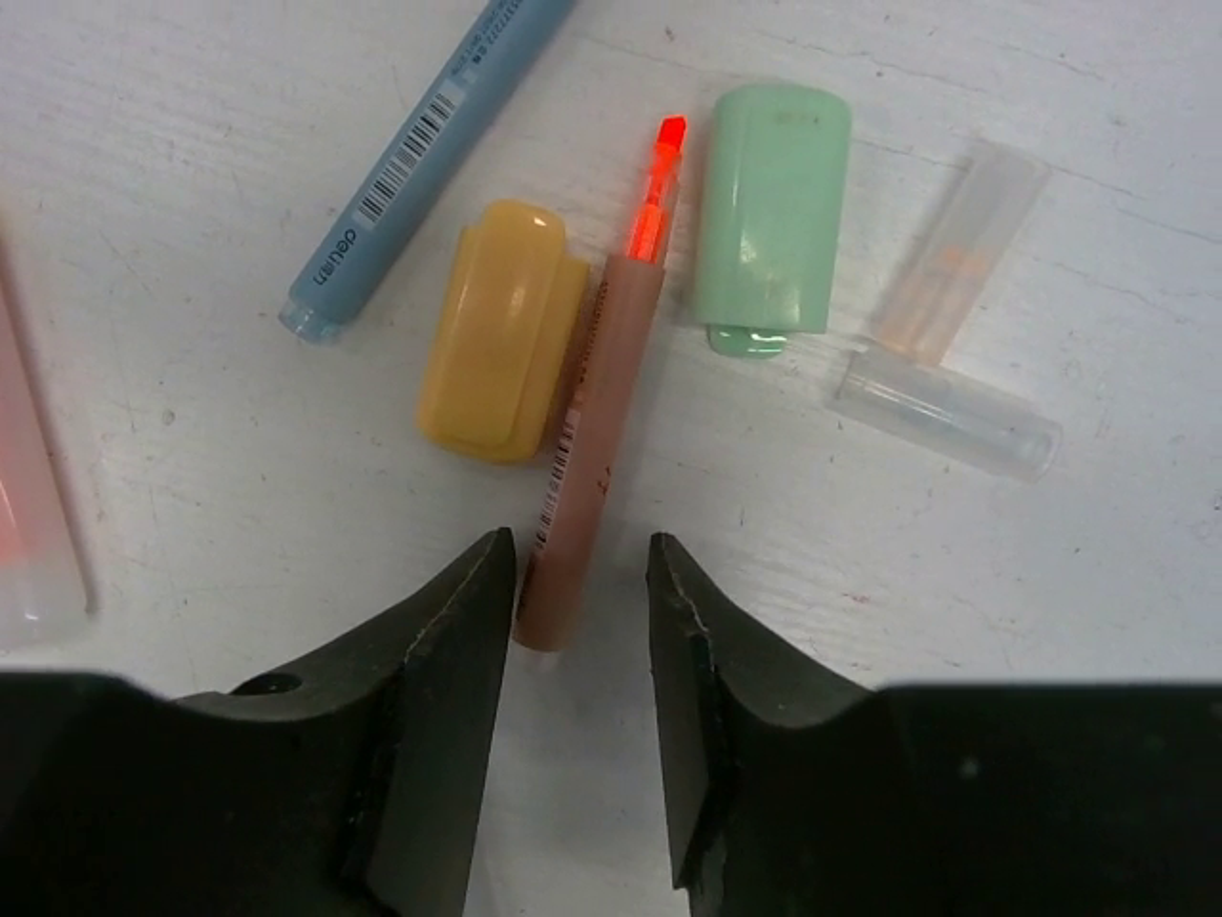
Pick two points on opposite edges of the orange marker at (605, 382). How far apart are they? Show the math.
Physical span ≈ 10.1 cm
Endpoints: (537, 650), (673, 119)
Span in the image = √((673 - 537)² + (650 - 119)²) = 548 px
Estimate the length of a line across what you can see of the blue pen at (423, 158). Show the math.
Physical span ≈ 1.1 cm
Endpoints: (395, 139), (450, 177)
Span in the image = √((450 - 395)² + (177 - 139)²) = 67 px
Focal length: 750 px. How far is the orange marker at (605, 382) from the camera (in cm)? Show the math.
Depth = focal length · physical span / span in the image = 750 · 10.1 / 548 = 13.8 cm
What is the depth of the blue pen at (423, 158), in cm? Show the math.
Depth = focal length · physical span / span in the image = 750 · 1.1 / 67 = 12.3 cm
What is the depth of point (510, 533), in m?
0.144
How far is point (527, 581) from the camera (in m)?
0.143
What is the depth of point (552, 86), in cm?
13.6
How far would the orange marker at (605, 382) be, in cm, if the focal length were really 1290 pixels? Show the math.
Depth = focal length · physical span / span in the image = 1290 · 10.1 / 548 = 23.8 cm
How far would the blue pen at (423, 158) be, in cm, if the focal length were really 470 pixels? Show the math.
Depth = focal length · physical span / span in the image = 470 · 1.1 / 67 = 7.7 cm
